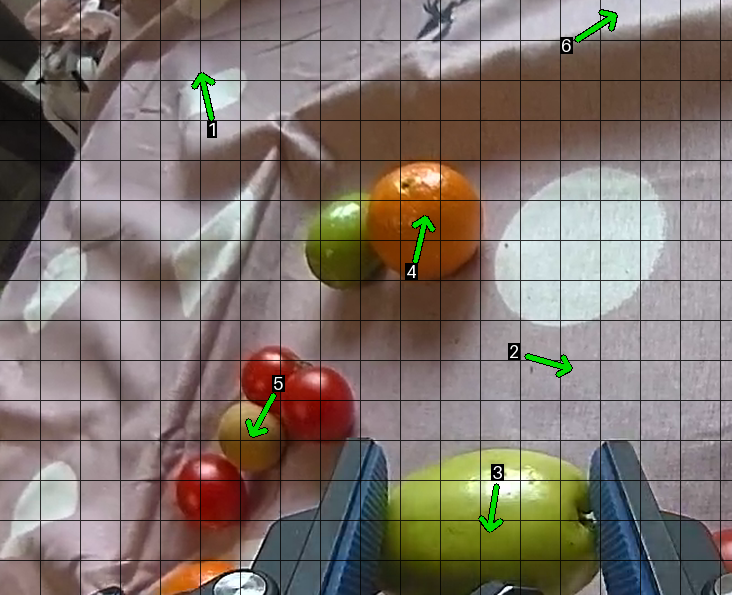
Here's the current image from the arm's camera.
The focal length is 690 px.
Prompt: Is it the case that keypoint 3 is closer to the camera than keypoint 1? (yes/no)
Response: Yes.

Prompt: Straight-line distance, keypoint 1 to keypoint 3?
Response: Approx. 48.2cm.

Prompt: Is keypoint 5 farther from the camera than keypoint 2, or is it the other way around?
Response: Keypoint 5.

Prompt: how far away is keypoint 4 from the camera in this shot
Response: Approx. 25.6cm.

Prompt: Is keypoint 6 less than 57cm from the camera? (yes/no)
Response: Yes.

